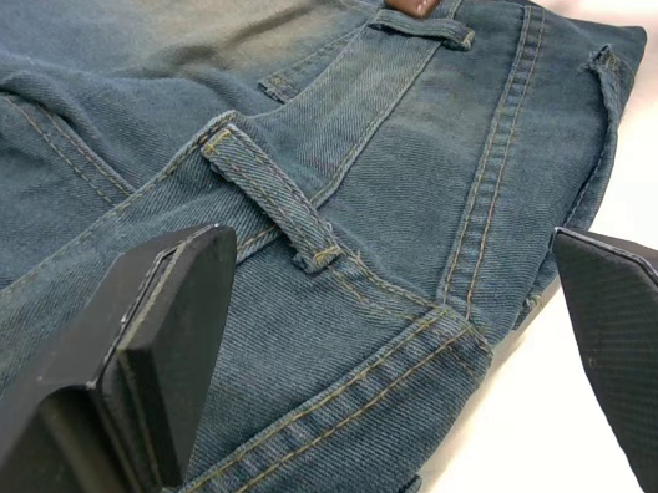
How far is the surface at (393, 422) from me, looking through this camera? Answer in mm.
=> Around 147 mm
Say the depth of the surface at (435, 453). Answer in mm.
=> Around 160 mm
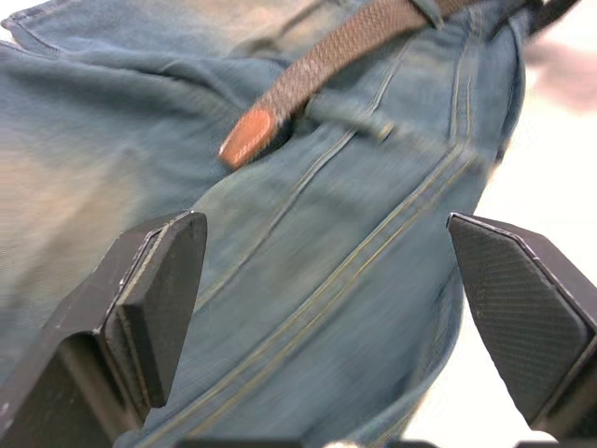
How far is the surface at (533, 394) from me, looking through this camera? Answer in mm.
=> Around 71 mm
Say the depth of the surface at (401, 230). Answer in mm.
=> Around 192 mm
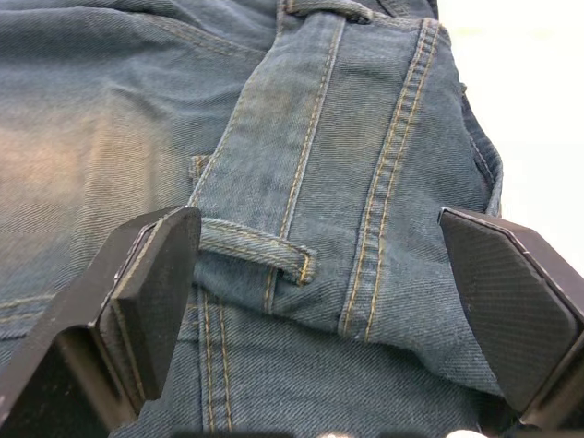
How far is the surface at (93, 360) from me, looking through this camera? Answer in mm.
=> Around 61 mm
Say the depth of the surface at (197, 101). Answer in mm.
=> Around 206 mm
